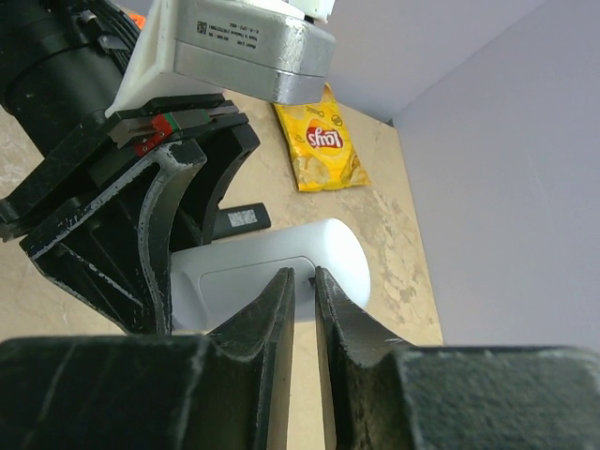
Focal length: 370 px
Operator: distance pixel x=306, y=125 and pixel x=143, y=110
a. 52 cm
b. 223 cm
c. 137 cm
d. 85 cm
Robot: a. 52 cm
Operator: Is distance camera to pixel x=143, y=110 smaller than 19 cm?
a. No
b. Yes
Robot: b. Yes
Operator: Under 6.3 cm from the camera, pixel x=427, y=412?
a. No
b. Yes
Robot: b. Yes
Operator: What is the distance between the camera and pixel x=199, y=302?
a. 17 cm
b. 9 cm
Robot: a. 17 cm
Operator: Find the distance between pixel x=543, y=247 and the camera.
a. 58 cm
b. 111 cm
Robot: a. 58 cm
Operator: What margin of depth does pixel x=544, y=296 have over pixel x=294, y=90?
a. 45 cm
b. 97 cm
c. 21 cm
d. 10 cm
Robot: a. 45 cm
